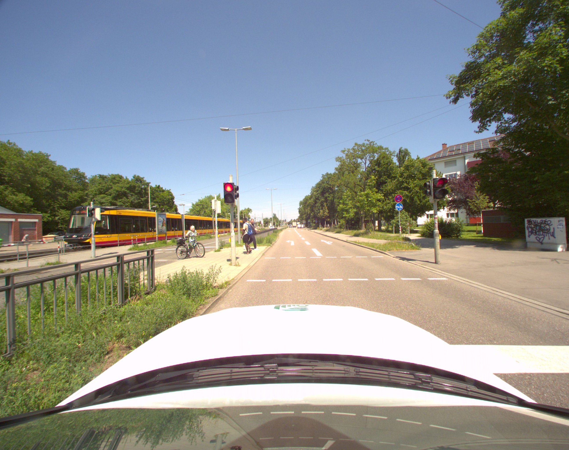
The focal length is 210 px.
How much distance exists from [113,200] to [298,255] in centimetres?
5760

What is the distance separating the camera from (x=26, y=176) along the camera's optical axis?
148ft

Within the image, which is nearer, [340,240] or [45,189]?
[340,240]

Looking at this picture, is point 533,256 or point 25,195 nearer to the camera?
point 533,256

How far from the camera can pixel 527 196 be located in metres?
11.5

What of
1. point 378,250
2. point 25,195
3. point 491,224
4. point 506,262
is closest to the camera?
point 506,262

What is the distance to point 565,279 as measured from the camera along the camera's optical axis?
502cm

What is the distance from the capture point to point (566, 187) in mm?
9696

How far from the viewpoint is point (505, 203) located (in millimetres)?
11884

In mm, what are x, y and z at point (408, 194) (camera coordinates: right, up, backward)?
(15255, 3649, -27077)

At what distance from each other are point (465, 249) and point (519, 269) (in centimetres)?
420

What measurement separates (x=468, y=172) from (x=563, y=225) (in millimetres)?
4467

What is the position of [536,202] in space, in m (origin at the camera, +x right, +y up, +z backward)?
(12.04, 1.02, -10.32)

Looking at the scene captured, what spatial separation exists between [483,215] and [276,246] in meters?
17.8

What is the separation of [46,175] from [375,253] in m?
84.8

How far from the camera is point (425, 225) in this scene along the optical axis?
18438mm

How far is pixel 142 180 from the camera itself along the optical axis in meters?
56.4

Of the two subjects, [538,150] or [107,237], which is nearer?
[538,150]

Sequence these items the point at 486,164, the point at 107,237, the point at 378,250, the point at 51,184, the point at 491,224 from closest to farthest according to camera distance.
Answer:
the point at 378,250 → the point at 486,164 → the point at 107,237 → the point at 491,224 → the point at 51,184

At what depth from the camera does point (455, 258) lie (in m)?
8.18

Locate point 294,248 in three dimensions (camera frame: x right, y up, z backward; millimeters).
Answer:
(405, -1561, -13429)

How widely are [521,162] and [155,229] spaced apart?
25.7 meters

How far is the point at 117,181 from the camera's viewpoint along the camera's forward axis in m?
53.8
